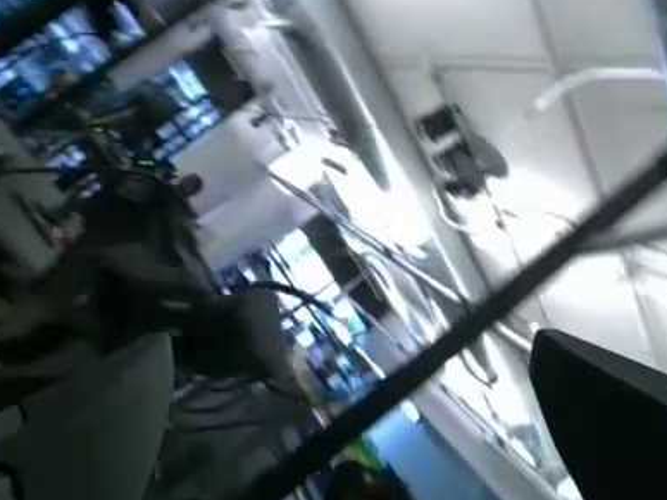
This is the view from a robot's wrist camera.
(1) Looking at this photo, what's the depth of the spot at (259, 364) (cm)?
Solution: About 41.2 cm
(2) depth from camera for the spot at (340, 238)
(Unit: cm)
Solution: About 498.5 cm
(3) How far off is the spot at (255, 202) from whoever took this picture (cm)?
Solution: About 472.3 cm
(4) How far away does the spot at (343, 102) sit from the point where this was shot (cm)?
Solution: About 448.6 cm
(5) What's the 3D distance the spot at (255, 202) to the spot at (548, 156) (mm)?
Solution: About 2347 mm
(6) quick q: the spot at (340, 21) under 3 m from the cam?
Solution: Nope
